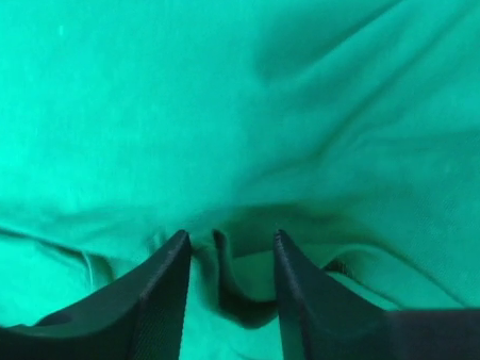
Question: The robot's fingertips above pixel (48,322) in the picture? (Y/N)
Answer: Y

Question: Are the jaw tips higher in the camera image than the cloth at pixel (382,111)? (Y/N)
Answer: N

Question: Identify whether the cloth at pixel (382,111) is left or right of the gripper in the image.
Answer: right

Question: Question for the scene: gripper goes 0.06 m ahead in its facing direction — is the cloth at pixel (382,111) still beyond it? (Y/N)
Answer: N

